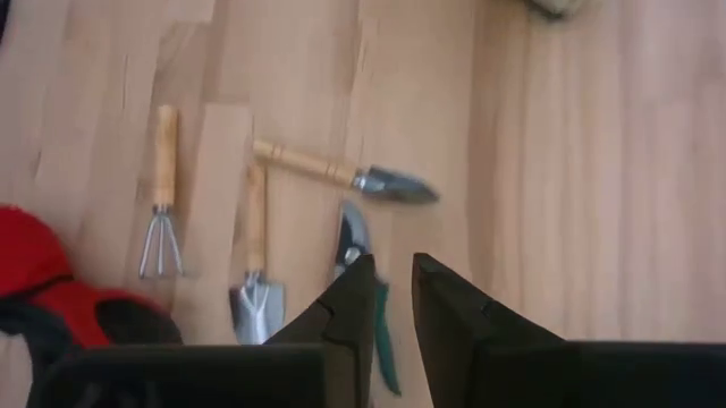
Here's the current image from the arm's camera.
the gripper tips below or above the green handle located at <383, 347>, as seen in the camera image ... above
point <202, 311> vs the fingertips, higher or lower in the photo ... lower
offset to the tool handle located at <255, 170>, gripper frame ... left 102 mm; down 28 mm; forward 216 mm
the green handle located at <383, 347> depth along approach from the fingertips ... 152 mm
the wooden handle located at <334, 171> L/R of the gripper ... left
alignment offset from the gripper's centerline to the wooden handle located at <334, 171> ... left 34 mm; down 29 mm
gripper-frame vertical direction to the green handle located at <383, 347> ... down
